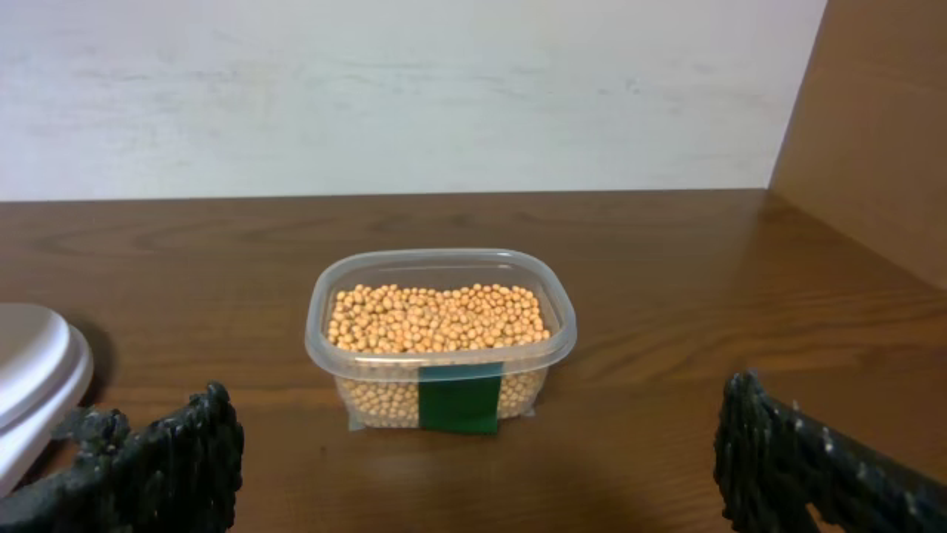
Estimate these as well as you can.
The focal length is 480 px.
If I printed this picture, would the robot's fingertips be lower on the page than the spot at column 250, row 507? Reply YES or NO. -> NO
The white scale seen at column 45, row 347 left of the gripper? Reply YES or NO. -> YES
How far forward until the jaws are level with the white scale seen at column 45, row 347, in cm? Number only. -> 17.3
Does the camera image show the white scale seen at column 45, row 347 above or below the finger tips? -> above
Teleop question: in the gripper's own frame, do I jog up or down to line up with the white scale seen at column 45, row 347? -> down
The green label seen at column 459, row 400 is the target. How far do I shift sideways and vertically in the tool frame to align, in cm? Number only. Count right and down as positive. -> (-0.6, 11.6)
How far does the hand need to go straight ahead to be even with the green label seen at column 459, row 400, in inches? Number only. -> 5.8
